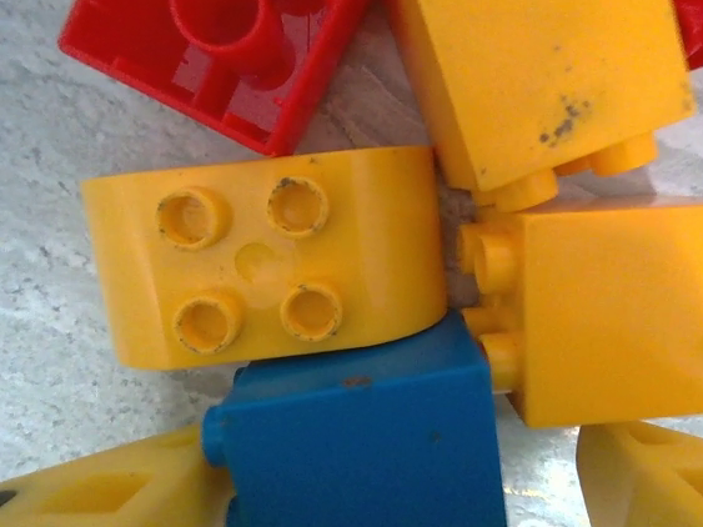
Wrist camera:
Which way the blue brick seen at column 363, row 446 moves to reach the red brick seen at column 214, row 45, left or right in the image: left.
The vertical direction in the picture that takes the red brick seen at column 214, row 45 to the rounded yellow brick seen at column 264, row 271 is down.
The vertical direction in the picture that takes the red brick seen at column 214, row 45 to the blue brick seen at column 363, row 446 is down.
